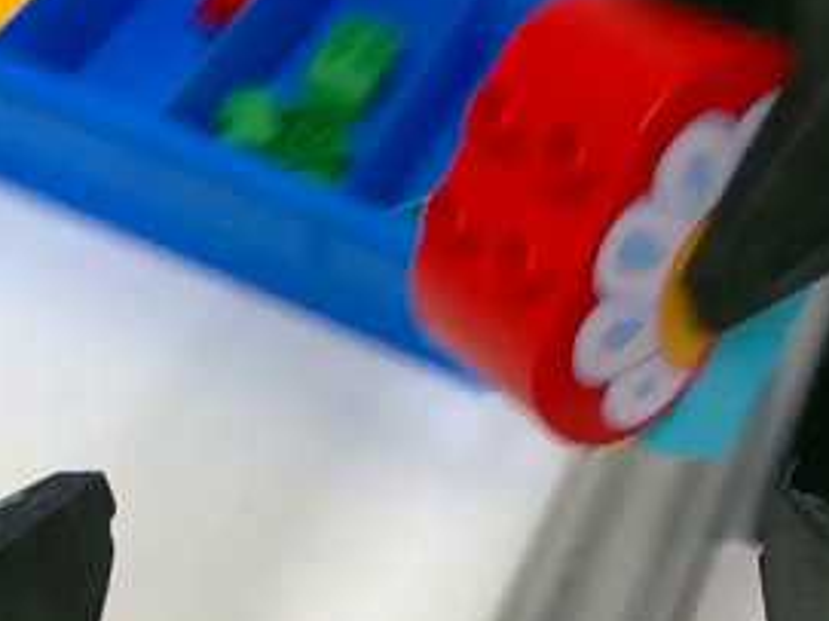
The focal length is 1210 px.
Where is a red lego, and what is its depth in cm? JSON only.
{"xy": [610, 123], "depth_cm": 16.3}
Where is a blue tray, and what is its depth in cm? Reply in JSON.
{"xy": [87, 105], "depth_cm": 45.5}
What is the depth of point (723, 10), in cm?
19.9
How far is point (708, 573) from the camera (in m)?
0.475
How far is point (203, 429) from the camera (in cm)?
48.4
